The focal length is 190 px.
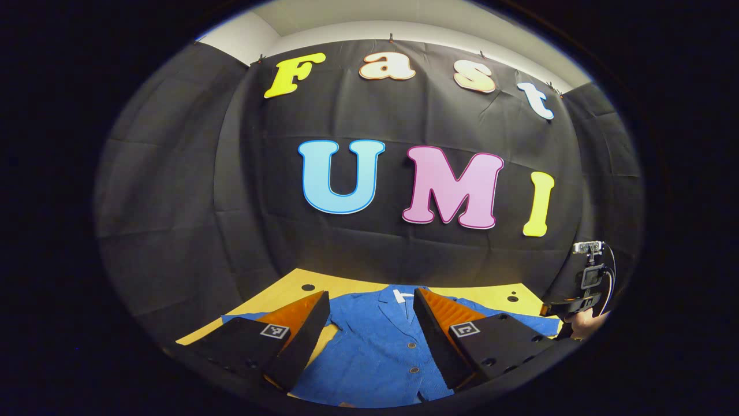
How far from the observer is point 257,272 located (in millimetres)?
792

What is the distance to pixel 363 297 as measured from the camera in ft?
1.91

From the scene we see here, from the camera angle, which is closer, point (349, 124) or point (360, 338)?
point (360, 338)

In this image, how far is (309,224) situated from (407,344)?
1.868 feet

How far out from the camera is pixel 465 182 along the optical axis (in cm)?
52.6

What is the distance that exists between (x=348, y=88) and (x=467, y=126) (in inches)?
17.61

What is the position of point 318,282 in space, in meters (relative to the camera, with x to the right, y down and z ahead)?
(-0.211, 0.336, 0.705)

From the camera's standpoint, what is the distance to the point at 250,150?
25.91 inches

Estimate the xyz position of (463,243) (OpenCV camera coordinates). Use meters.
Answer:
(0.331, 0.125, 0.572)

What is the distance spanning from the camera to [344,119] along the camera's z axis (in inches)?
22.07

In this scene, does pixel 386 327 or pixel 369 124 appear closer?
pixel 386 327

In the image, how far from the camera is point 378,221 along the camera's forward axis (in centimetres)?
62.2

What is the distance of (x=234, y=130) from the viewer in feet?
2.03

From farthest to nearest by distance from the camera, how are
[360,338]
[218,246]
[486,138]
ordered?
[218,246] → [486,138] → [360,338]

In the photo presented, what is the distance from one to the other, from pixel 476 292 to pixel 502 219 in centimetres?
33.7

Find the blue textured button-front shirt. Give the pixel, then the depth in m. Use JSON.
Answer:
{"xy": [375, 346], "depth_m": 0.346}

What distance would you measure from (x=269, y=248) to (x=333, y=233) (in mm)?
370

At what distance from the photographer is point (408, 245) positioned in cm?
62.3
